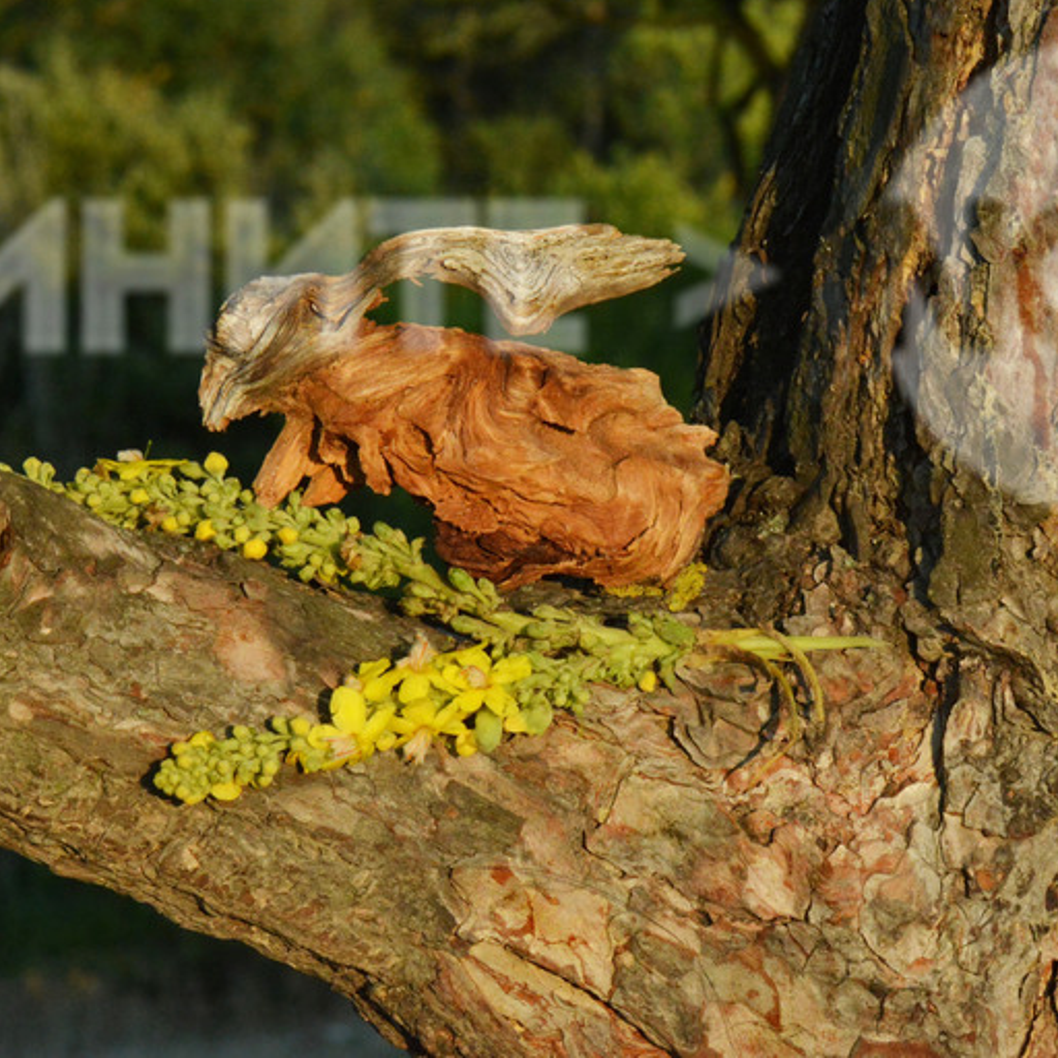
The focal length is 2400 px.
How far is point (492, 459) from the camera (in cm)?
82.3
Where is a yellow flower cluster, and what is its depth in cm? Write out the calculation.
Location: (426, 676)
Edges: (29, 478), (817, 713)
Size in the image = √((817 - 29)² + (713 - 478)²) = 822 px
True size ≈ 26.4 cm
Distance = focal length · true size / size in the image = 2400 · 26.4 / 822 = 77.1 cm
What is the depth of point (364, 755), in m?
0.746
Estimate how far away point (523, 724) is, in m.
0.748
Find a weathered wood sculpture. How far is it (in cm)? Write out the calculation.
Location: (474, 406)
Edges: (218, 323), (726, 488)
Size in the image = √((726 - 218)² + (488 - 323)²) = 534 px
True size ≈ 18.4 cm
Distance = focal length · true size / size in the image = 2400 · 18.4 / 534 = 82.7 cm
